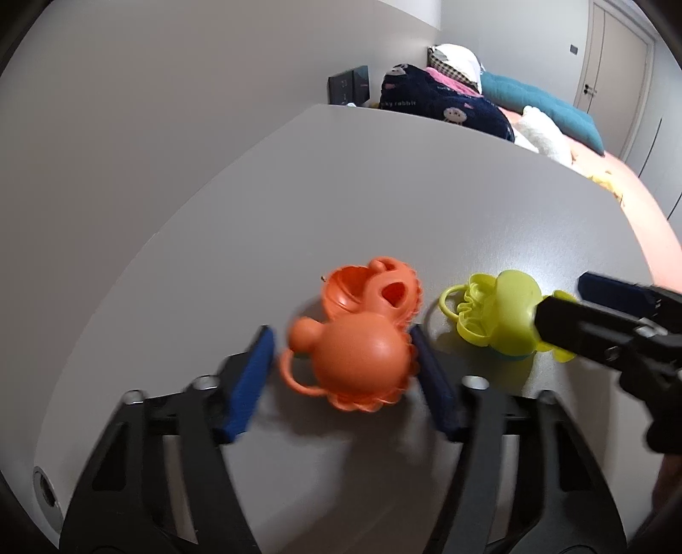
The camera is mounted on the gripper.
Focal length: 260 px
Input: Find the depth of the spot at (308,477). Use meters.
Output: 0.086 meters.
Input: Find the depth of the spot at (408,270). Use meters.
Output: 0.127 meters.
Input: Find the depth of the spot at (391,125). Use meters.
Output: 0.285 meters.
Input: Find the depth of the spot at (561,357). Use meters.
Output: 0.086 meters.
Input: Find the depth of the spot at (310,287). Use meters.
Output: 0.146 meters.
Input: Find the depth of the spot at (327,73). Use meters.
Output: 0.337 meters.
